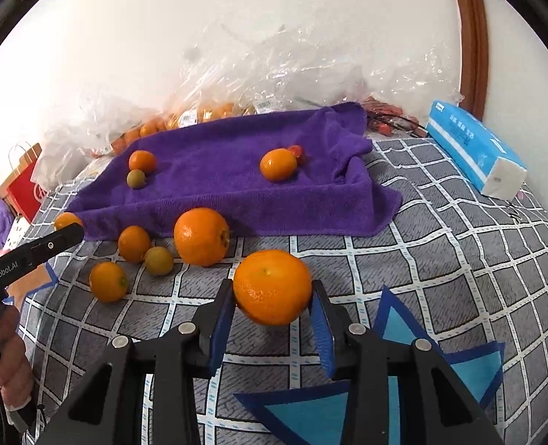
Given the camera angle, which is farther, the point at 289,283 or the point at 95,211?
the point at 95,211

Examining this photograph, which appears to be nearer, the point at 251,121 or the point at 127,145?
the point at 251,121

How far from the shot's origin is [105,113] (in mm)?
315

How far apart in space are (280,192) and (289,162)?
0.065m

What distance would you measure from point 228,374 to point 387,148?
0.987 feet

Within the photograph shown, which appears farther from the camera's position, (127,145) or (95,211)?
(127,145)

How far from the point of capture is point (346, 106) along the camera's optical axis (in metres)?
0.305

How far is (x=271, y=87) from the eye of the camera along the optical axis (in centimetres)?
33.3

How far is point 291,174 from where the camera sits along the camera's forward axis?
0.221 m

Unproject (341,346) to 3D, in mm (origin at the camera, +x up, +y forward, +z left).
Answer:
(-42, 67, -23)

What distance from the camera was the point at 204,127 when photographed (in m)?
0.324

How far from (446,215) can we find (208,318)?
208mm

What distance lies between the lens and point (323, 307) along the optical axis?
0.286ft

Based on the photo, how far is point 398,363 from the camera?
0.190ft

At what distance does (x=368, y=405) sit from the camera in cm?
4.0

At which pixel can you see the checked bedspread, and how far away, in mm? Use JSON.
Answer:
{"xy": [434, 258], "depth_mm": 135}

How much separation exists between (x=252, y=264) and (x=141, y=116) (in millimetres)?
484

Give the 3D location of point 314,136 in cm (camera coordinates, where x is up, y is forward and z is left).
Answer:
(10.9, 27.1, -5.2)
